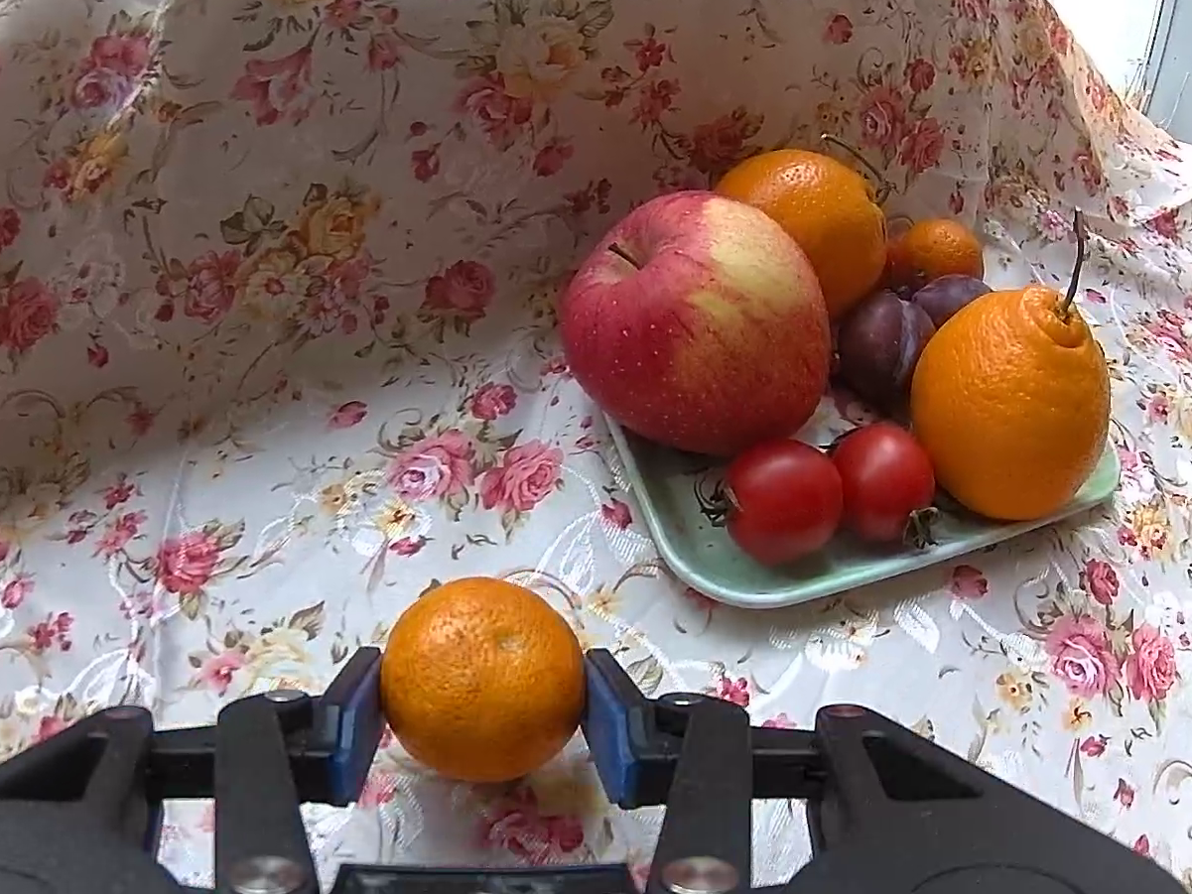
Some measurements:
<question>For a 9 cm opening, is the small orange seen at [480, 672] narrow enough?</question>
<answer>yep</answer>
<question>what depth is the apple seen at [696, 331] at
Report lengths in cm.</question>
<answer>17.3 cm</answer>
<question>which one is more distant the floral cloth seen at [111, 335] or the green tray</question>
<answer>the floral cloth</answer>
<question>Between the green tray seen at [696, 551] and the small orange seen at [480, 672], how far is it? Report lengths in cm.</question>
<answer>10.2 cm</answer>
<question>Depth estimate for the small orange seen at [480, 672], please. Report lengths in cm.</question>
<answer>11.8 cm</answer>
